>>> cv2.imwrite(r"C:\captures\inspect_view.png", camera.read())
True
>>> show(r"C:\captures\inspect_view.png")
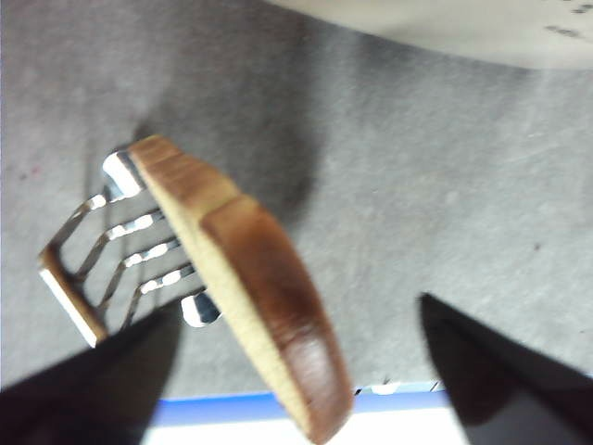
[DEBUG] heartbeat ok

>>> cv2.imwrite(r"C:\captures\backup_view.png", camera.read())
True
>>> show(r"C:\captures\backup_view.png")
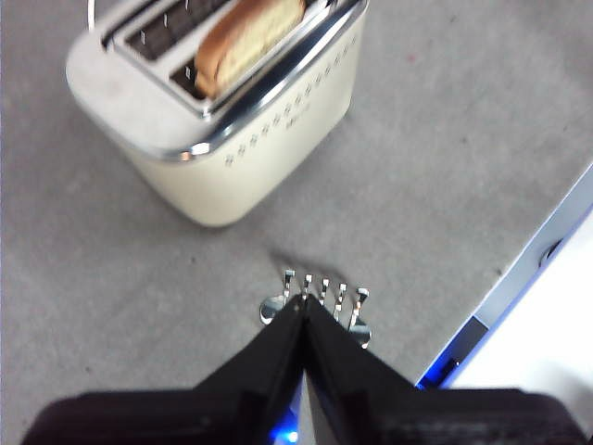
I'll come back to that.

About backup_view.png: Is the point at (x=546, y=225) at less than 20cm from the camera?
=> no
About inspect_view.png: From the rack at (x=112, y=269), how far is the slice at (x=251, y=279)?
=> 16.9cm
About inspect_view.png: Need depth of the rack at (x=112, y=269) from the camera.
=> 24.0cm
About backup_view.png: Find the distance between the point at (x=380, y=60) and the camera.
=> 54.4cm
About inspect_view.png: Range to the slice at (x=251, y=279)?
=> 10.1cm
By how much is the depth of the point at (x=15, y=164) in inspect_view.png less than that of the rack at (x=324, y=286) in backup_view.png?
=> 24.5cm
